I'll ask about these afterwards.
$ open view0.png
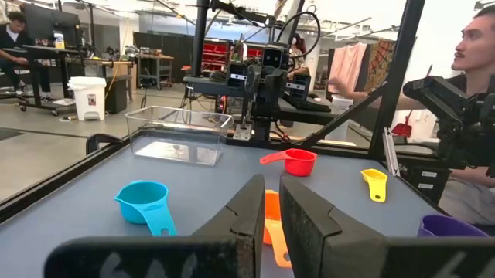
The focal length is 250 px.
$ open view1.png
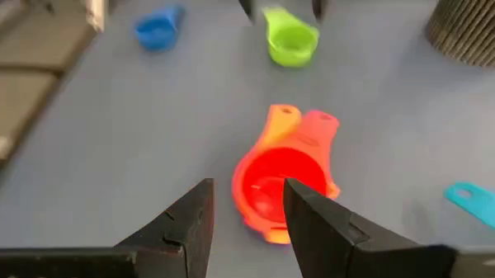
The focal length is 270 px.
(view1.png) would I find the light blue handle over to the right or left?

right

